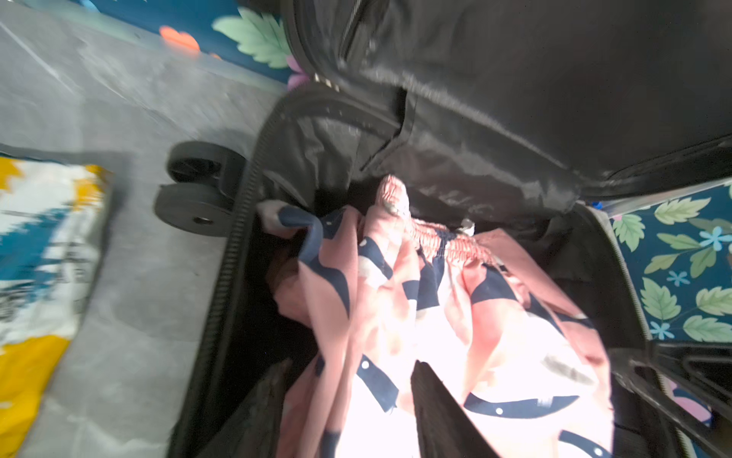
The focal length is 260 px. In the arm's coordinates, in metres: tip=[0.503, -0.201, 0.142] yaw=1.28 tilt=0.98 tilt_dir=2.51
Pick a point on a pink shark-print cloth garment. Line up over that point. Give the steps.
Pink shark-print cloth garment: at (402, 291)
Going straight down, the gripper lands at: (345, 378)
Offset right in the image ≈ 0.045 m
Offset up in the image ≈ 0.038 m
Image right, in the arm's axes = (cos(yaw), sin(yaw)) = (cos(1.28), sin(1.28)) = (0.287, 0.958)
Image up, in the arm's axes = (-sin(yaw), cos(yaw)) = (-0.958, 0.287)
Move = offset right × image right + offset up × image up = 0.045 × (0.287, 0.958) + 0.038 × (-0.958, 0.287) = (-0.023, 0.054) m
New position = tip + move = (0.503, -0.201) + (-0.023, 0.054) = (0.480, -0.147) m
Distance to move = √((-0.023)² + 0.054²) = 0.059 m
Lined up before the move (within 0.02 m)? 0.059 ≥ 0.02, so no
